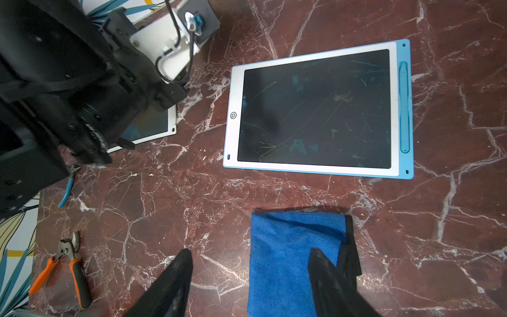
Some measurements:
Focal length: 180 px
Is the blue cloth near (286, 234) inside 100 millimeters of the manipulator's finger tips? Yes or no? no
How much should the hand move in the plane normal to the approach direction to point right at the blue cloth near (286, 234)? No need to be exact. 5 centimeters to the right, 13 centimeters down
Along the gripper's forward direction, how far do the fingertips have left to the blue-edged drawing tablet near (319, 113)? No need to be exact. roughly 22 centimeters
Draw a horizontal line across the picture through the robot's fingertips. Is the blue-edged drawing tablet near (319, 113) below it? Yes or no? no
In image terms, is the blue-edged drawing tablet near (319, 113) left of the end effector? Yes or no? no
